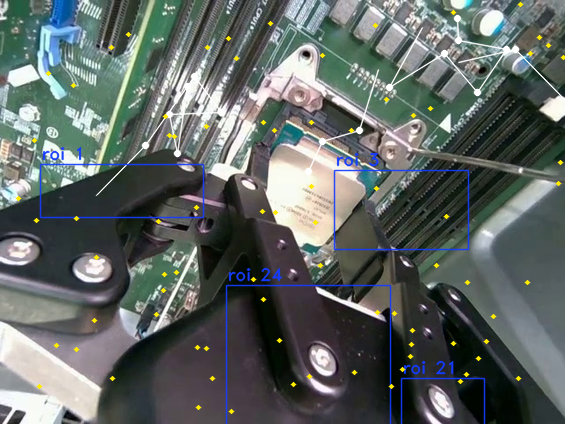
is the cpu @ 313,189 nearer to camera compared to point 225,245 No.
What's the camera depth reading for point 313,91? Point 313,91 sits about 14.0 centimetres away.
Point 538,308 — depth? Somewhere near 13.9 centimetres.
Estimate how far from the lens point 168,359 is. It's about 5.6 centimetres away.
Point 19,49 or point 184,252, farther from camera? The farther one is point 184,252.
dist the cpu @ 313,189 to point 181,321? It comes to 9.5 centimetres.
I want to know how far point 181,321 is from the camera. Depth: 6.6 centimetres.
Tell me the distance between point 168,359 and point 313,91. Looks like 11.5 centimetres.
